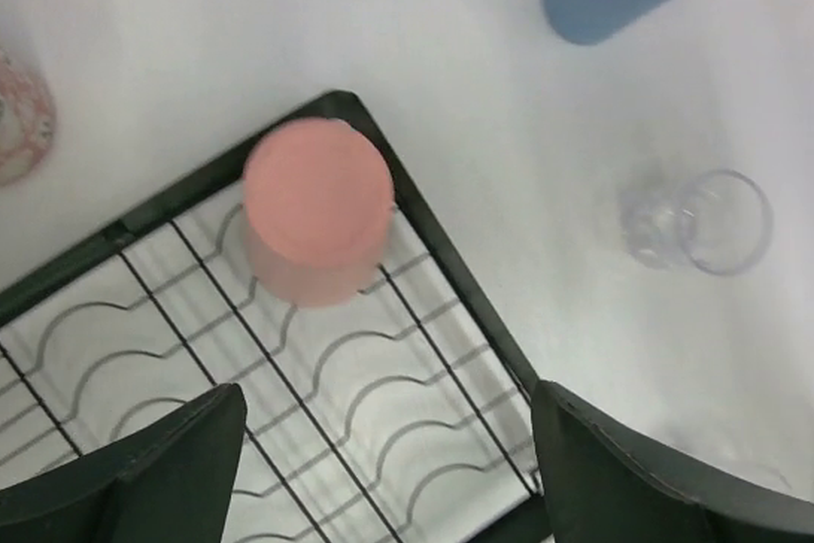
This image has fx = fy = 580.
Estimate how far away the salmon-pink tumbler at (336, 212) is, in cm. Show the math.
Real size: about 5.8 cm
Edges: (246, 212), (391, 212)
Size in the image = 391 - 246 = 145 px
Distance from the camera = focal length * real size / size in the image = 580 * 5.8 / 145 = 23.2 cm
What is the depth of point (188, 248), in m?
0.354
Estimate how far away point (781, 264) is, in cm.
43.2
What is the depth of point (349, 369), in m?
0.370
